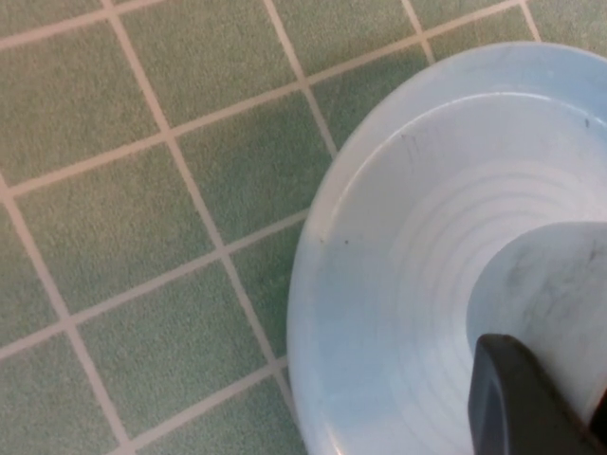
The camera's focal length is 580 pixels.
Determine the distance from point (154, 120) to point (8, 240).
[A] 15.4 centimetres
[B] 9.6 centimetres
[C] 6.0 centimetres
C
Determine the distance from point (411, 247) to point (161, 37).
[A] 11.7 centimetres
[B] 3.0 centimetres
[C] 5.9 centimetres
A
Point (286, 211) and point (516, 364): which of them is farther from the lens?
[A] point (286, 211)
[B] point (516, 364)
A
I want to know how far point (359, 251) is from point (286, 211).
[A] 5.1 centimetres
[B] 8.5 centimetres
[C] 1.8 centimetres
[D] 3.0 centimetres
D
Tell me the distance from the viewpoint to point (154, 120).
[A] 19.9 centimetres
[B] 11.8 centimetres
A
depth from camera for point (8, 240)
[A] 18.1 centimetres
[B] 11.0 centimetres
A
